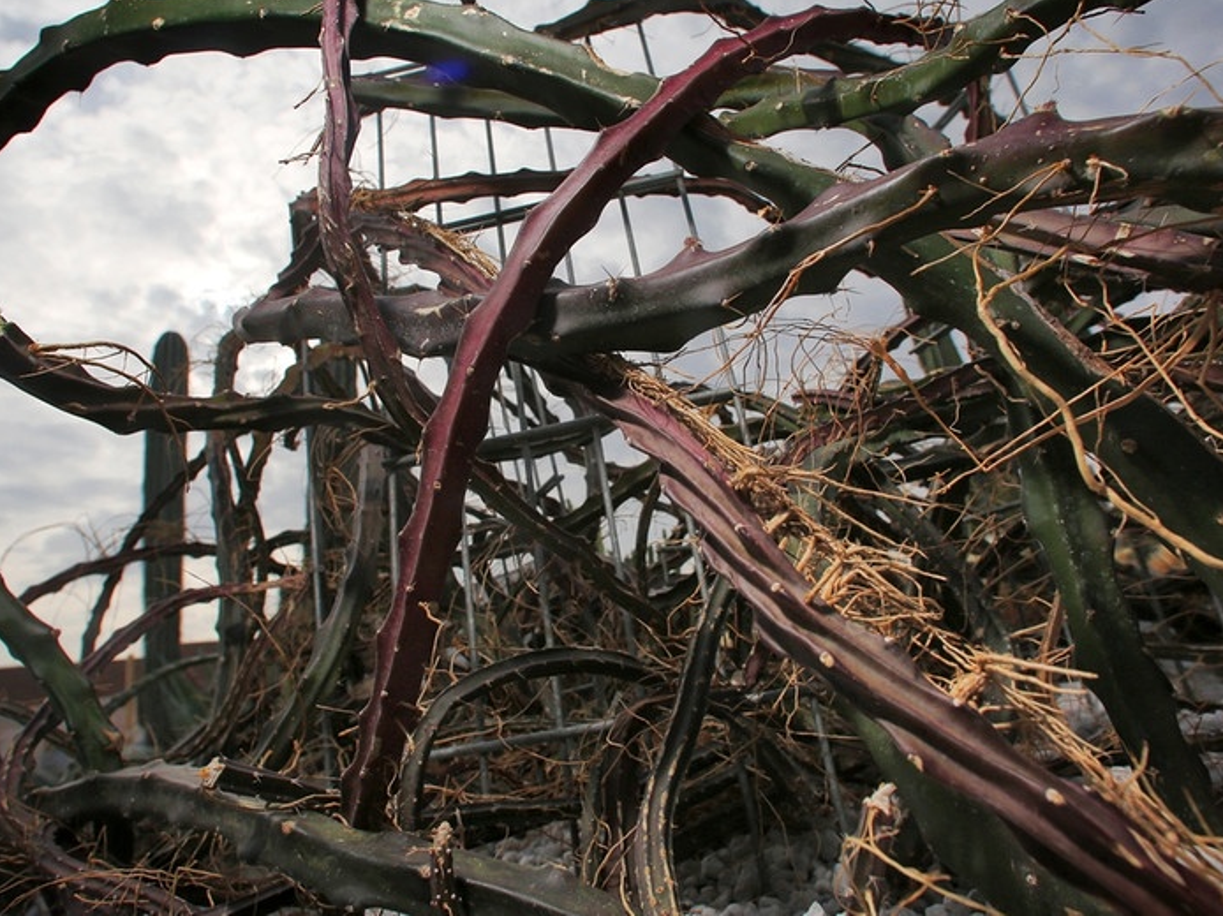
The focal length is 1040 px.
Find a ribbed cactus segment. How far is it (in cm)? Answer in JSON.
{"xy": [1111, 627], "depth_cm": 63.7}
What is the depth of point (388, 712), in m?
0.618
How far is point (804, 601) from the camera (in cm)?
50.4
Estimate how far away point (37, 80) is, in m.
0.857
